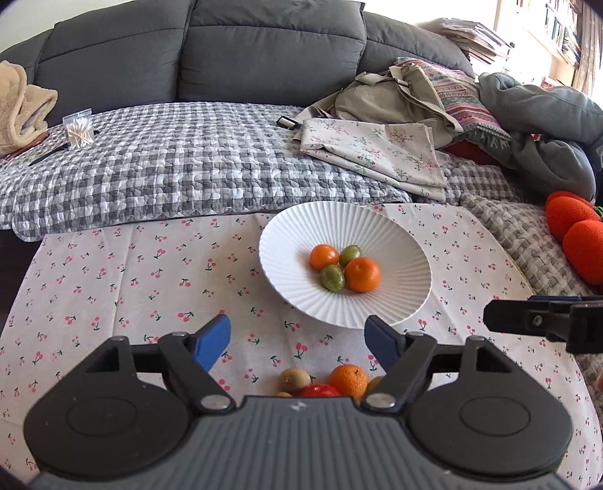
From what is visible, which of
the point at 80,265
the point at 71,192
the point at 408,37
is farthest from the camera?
the point at 408,37

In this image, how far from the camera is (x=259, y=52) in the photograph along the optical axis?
0.69 metres

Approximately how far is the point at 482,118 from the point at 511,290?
47.8cm

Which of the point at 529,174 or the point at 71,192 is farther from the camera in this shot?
the point at 529,174

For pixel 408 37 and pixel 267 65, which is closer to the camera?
pixel 267 65

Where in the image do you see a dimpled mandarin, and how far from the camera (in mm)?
[363,274], 318 mm

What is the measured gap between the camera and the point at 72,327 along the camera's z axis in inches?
9.60

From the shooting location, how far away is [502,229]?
0.44m

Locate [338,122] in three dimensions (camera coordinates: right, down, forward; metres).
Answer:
(0.098, -0.315, 0.617)

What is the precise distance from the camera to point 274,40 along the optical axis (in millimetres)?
687

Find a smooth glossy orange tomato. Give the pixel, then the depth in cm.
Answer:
(324,256), 34.2 cm

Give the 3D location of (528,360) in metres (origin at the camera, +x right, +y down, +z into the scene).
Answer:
(0.322, 0.148, 0.271)

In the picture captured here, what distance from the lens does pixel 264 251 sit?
0.32 m

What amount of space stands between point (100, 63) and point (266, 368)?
100.2cm

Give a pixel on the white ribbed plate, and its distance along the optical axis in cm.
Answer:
(400, 241), 37.6 cm

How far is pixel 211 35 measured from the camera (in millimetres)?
660

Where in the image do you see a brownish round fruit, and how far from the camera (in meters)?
(293, 380), 0.234 meters

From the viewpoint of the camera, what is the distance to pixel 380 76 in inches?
27.25

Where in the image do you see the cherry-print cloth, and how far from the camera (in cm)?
(113, 271), 31.5 cm

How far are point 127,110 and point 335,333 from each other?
81.3 cm

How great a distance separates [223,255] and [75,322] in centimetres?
21.5

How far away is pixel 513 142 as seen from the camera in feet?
1.87
